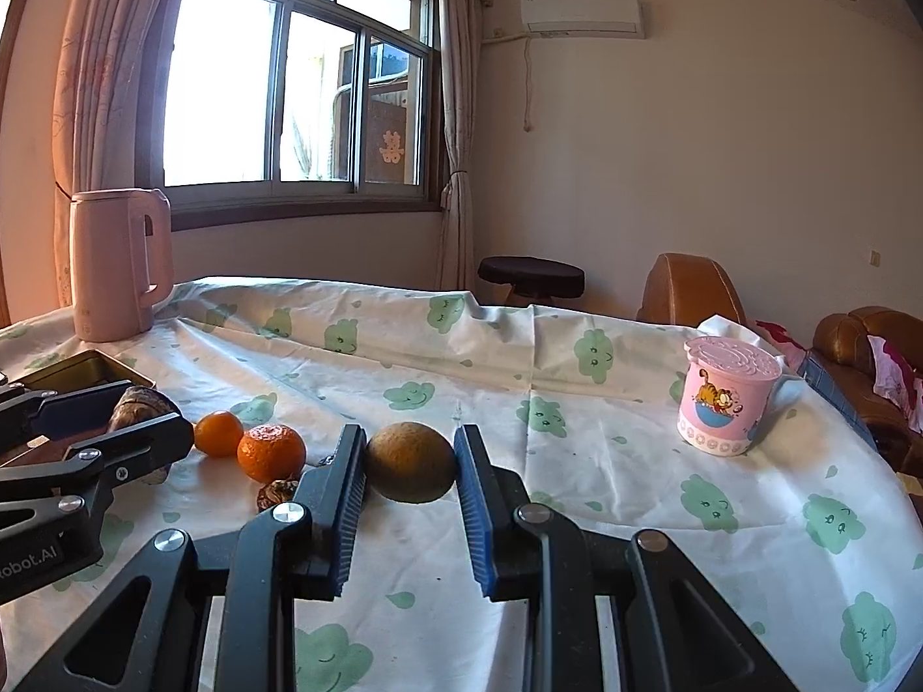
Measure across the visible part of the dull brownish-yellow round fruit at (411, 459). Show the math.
Real size ~ 2.4 cm
Edge pixels: (411, 422), (411, 504)
Apparent size = 504 - 422 = 82 px
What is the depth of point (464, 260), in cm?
245.1
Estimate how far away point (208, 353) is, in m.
0.431
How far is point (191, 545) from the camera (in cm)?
6.6
